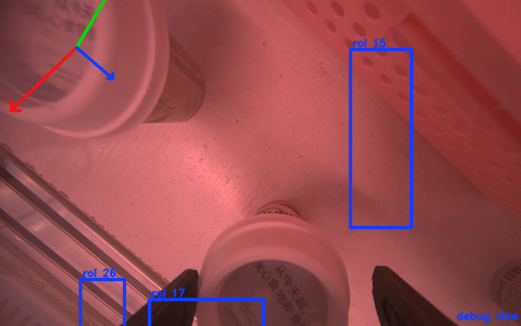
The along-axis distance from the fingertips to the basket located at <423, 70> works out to 3.0 cm.
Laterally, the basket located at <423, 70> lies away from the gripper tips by 6.1 cm to the right.
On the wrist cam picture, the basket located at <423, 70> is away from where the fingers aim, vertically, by 8.9 cm up.
